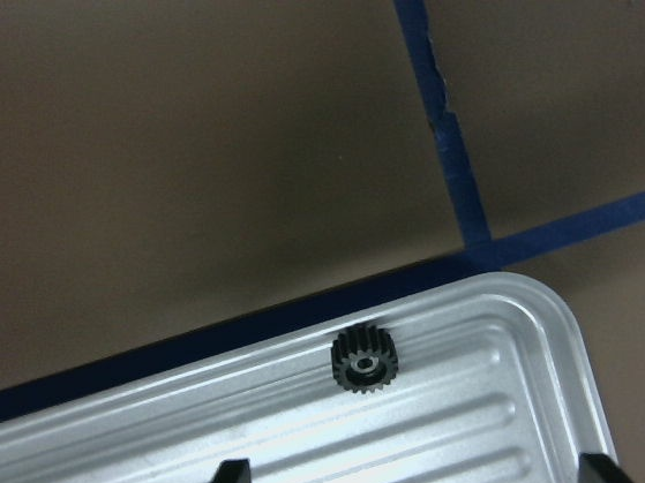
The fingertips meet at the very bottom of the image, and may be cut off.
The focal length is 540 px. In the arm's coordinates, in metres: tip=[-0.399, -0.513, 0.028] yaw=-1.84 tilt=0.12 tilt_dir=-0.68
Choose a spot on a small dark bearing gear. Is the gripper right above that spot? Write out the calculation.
Small dark bearing gear: at (362, 352)
Where the gripper would land: (400, 438)
Error right in the picture ≈ -0.013 m
Error up in the picture ≈ 0.034 m
Picture right, in the arm's axes = (cos(yaw), sin(yaw)) = (cos(-1.84), sin(-1.84)) = (-0.266, -0.964)
Picture up, in the arm's axes = (-sin(yaw), cos(yaw)) = (0.964, -0.266)
Move = error right × picture right + error up × picture up = -0.013 × (-0.266, -0.964) + 0.034 × (0.964, -0.266) = (0.036, 0.003) m
Goal = tip + move = (-0.399, -0.513) + (0.036, 0.003) = (-0.363, -0.510) m
Length of the move = √(0.036² + 0.003²) = 0.036 m
Lined up (within 0.02 m)? 0.036 ≥ 0.02, so no
